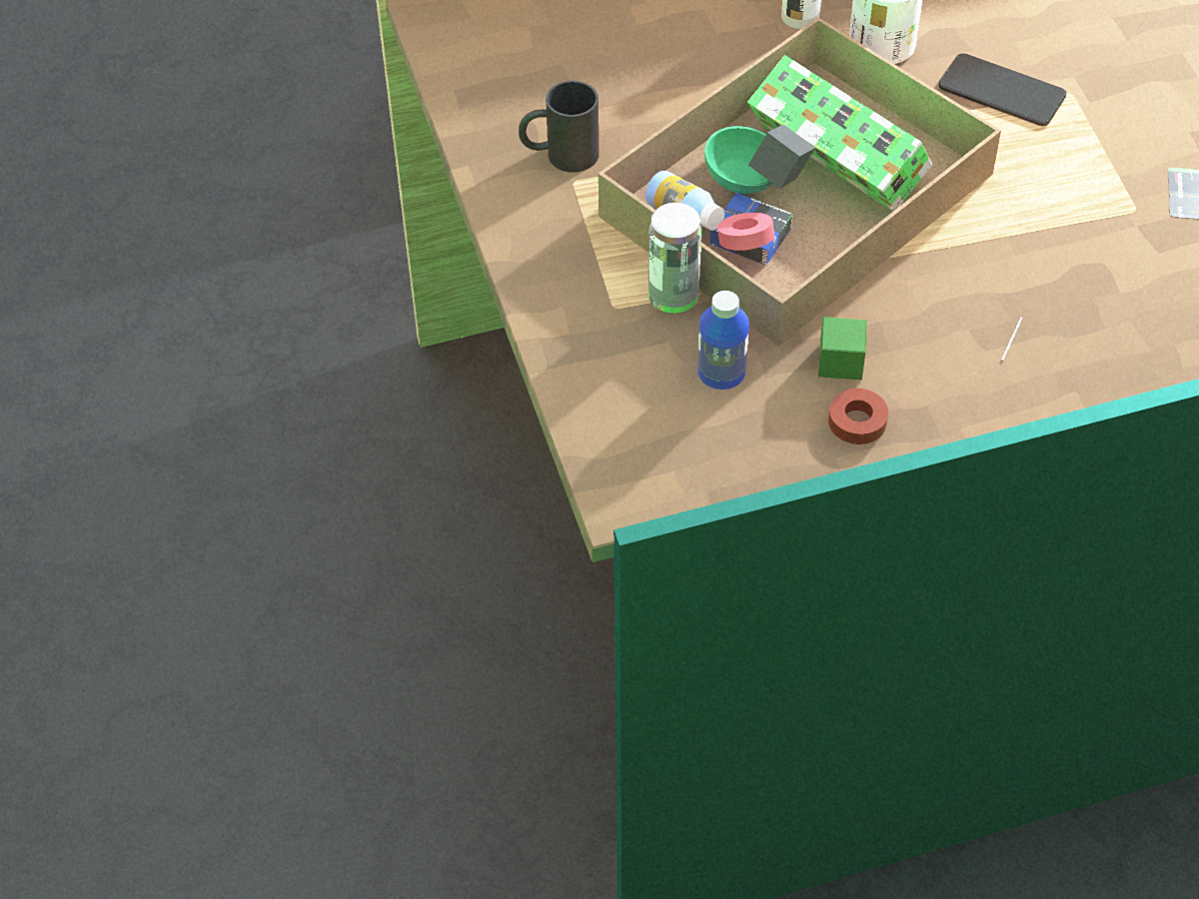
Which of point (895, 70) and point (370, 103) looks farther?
point (370, 103)

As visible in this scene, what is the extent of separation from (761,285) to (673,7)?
23.15 inches

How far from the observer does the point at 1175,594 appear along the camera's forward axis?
8.130ft

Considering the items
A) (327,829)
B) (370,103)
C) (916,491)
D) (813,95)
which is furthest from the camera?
(370,103)

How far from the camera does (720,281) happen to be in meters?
2.461

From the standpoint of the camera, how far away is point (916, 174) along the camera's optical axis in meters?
2.560

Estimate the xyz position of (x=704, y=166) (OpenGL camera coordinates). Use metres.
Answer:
(0.133, 0.357, -2.631)

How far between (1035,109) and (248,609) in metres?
1.340

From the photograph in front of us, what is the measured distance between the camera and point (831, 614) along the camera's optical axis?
227.1 cm

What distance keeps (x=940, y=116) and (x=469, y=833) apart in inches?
45.31

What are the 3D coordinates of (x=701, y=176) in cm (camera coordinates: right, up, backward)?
(12.9, 34.3, -262.0)

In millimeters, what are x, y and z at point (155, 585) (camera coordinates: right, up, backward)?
(-665, -204, -3124)

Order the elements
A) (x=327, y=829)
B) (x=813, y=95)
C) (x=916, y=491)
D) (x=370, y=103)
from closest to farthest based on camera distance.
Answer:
(x=916, y=491) < (x=813, y=95) < (x=327, y=829) < (x=370, y=103)

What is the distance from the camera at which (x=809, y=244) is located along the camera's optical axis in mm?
2546

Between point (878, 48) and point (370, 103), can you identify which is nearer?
point (878, 48)

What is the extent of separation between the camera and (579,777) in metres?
2.917

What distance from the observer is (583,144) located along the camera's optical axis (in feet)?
8.521

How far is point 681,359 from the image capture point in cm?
244.1

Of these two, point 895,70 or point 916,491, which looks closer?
point 916,491

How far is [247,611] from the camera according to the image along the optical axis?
309.3 cm

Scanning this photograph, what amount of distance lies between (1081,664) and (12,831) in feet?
4.788

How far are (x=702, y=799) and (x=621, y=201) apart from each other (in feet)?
2.391

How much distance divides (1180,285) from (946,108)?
36.4 cm
